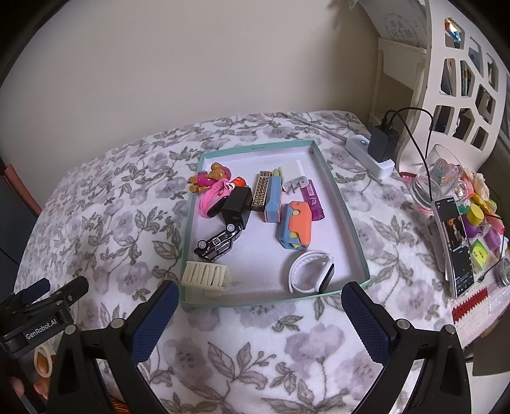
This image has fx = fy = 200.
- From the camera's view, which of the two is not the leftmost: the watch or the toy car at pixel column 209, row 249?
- the watch
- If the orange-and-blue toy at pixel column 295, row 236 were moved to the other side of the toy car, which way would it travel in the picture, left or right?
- left
